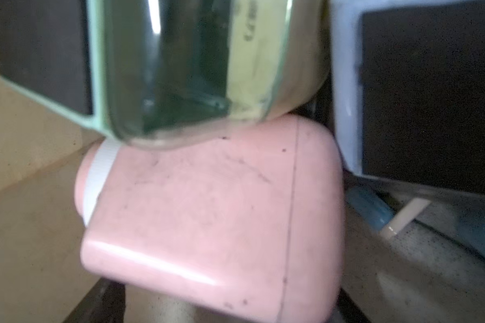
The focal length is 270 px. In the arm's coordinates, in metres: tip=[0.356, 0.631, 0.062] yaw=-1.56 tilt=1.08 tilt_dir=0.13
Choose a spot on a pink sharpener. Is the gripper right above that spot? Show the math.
Pink sharpener: pixel (206, 228)
Spot straight below the gripper: (221, 292)
Error right in the image ≈ 0.004 m
Error up in the image ≈ 0.009 m
Image right, in the arm's axes = (cos(yaw), sin(yaw)) = (cos(-1.56), sin(-1.56)) = (0.011, -1.000)
Image up, in the arm's axes = (-sin(yaw), cos(yaw)) = (1.000, 0.011)
Move = error right · image right + error up · image up = 0.004 · (0.011, -1.000) + 0.009 · (1.000, 0.011) = (0.009, -0.004) m
Goal = tip + move = (0.356, 0.631) + (0.009, -0.004) = (0.365, 0.627) m
Length of the move = √(0.009² + (-0.004)²) = 0.010 m
Lined up (within 0.02 m)? 0.010 < 0.02, so yes
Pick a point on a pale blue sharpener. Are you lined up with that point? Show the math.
Pale blue sharpener: pixel (468, 88)
Spot straight below the gripper: (221, 292)
Error right in the image ≈ 0.061 m
Error up in the image ≈ 0.025 m
Image right, in the arm's axes = (cos(yaw), sin(yaw)) = (cos(-1.56), sin(-1.56)) = (0.011, -1.000)
Image up, in the arm's axes = (-sin(yaw), cos(yaw)) = (1.000, 0.011)
Move = error right · image right + error up · image up = 0.061 · (0.011, -1.000) + 0.025 · (1.000, 0.011) = (0.026, -0.061) m
Goal = tip + move = (0.356, 0.631) + (0.026, -0.061) = (0.382, 0.570) m
Length of the move = √(0.026² + (-0.061)²) = 0.066 m
Lined up (within 0.02 m)? 0.066 ≥ 0.02, so no
